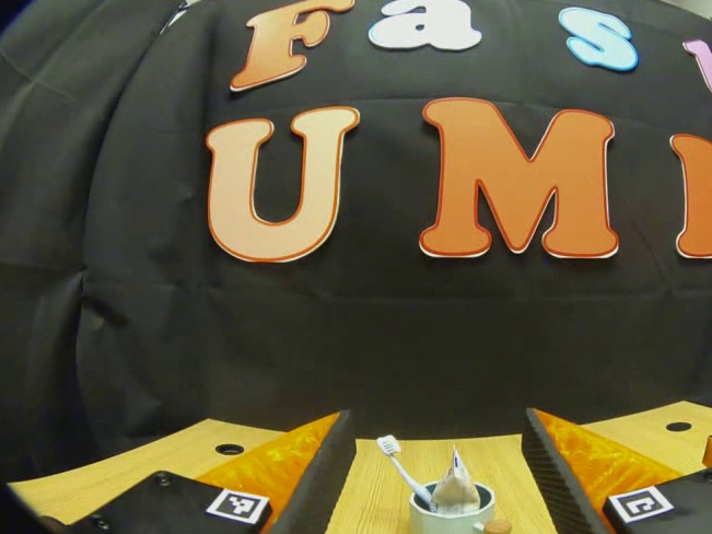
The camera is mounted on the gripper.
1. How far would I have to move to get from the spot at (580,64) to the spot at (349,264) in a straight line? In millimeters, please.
about 693mm
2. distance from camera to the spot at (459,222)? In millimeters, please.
about 556mm
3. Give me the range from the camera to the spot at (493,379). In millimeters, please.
about 553mm
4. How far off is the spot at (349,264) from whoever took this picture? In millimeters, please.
about 590mm
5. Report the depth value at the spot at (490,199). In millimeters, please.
about 549mm
